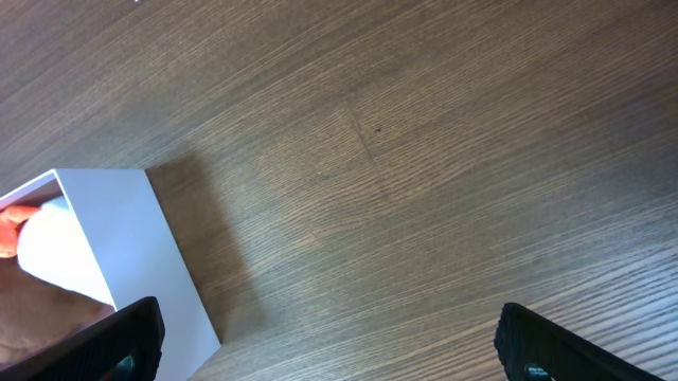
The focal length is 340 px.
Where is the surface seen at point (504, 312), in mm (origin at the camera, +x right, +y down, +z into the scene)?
(46, 34, 93)

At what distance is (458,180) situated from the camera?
0.286 meters

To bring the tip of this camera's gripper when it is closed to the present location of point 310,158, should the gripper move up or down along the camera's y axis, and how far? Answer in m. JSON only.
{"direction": "up", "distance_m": 0.063}

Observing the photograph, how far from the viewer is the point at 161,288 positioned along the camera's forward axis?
28.9cm

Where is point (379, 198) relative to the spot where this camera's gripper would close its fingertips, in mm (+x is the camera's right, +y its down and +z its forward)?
(38, -27, 204)

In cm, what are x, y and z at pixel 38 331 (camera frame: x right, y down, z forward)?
(-25.9, 12.4, 29.6)

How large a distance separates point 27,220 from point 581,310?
0.457 m

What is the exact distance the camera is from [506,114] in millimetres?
277

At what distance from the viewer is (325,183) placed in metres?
0.307

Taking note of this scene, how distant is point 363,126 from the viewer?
299mm

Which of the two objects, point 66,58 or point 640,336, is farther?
point 66,58

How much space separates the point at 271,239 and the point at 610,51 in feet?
1.038

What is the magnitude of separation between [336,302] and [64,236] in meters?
0.233

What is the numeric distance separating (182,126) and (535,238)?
330 mm

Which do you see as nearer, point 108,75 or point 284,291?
point 284,291

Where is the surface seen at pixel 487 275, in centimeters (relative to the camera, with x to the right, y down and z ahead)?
(12.7, 7.2, 28.6)

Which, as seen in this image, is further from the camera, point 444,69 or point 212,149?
point 212,149

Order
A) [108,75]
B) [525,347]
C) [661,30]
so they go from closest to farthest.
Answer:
[525,347] → [661,30] → [108,75]

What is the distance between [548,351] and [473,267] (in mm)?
227

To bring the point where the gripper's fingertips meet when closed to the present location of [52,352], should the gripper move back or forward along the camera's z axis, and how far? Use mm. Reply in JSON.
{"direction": "back", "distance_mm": 32}

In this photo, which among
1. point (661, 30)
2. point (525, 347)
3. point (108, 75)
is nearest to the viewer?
point (525, 347)

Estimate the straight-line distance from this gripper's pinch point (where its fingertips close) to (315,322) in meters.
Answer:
0.237

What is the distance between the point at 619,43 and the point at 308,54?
0.804ft

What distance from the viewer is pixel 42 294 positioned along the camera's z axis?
0.985 ft

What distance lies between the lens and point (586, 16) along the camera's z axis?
0.865ft

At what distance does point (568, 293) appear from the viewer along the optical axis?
27.5 centimetres

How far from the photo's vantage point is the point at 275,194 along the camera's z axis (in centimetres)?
31.6
